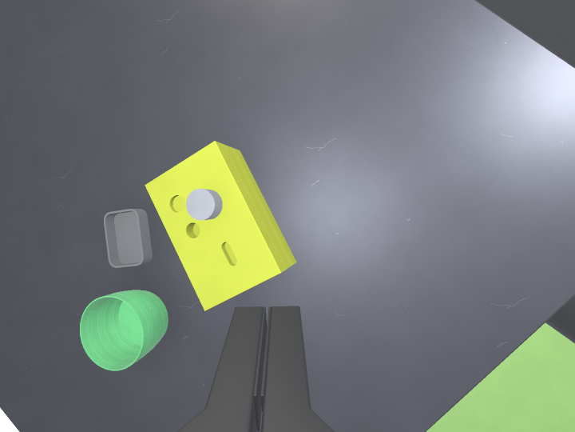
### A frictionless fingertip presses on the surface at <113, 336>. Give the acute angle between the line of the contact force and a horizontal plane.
around 10°

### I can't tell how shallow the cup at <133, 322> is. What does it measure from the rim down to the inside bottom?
around 2.0 inches

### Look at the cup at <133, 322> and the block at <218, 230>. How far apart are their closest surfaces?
around 2.9 inches

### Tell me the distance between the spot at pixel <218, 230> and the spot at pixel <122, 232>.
around 6.5 inches

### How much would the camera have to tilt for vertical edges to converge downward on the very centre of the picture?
around 15°

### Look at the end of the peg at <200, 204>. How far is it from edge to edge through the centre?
around 1.1 inches

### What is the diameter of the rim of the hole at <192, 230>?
around 0.6 inches

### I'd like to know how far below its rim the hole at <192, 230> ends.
around 0.5 inches

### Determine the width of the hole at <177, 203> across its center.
around 0.6 inches

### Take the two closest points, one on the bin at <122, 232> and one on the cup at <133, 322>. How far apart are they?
around 1.1 inches

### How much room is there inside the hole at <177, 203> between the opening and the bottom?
around 0.2 inches

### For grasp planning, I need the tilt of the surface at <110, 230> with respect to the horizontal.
around 88°

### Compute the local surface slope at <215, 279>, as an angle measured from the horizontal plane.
around 0°

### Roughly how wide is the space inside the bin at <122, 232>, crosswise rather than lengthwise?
around 1.7 inches

